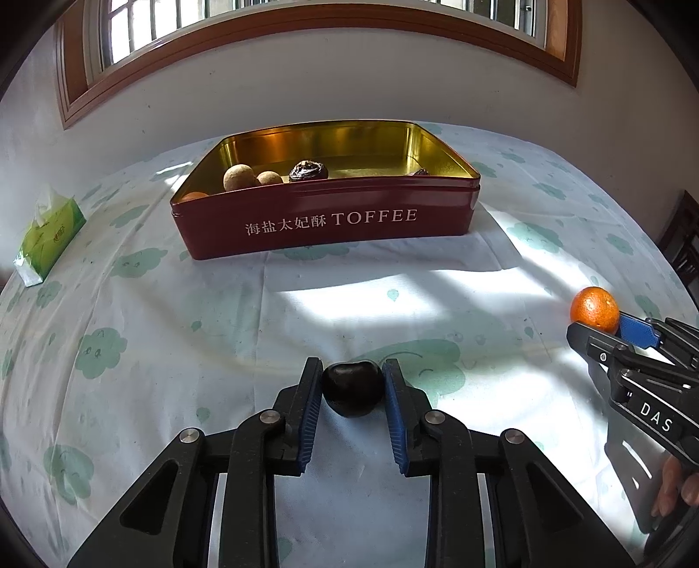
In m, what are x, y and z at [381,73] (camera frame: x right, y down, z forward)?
(0.067, -0.499, 0.449)

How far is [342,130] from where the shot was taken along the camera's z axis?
0.283m

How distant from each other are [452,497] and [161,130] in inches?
31.89

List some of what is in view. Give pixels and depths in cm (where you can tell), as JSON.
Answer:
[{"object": "dark red TOFFEE tin", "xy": [326, 223], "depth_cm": 18.2}, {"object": "dark purple plum", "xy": [352, 389], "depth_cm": 10.5}, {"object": "green tissue pack", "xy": [48, 238]}, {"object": "wrinkled dark fruit", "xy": [308, 171], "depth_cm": 23.0}, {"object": "dark chair", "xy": [684, 238]}]

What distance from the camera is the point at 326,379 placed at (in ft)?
0.361

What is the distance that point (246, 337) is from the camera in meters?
0.143

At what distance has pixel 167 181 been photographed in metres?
0.305

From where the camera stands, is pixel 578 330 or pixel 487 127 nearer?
pixel 578 330

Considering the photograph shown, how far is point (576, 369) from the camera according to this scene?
0.121 m

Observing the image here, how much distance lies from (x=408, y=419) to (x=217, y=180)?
0.950 feet

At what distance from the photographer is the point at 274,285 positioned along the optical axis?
0.551 ft

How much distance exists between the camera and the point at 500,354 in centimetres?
13.4

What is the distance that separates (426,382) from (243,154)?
321mm

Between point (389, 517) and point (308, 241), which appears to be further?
point (308, 241)

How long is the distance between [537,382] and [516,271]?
0.091 m

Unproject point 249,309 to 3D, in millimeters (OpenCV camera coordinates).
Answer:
(-62, 9, 155)

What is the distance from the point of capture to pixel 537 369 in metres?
0.126

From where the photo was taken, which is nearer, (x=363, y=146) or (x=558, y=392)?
(x=558, y=392)
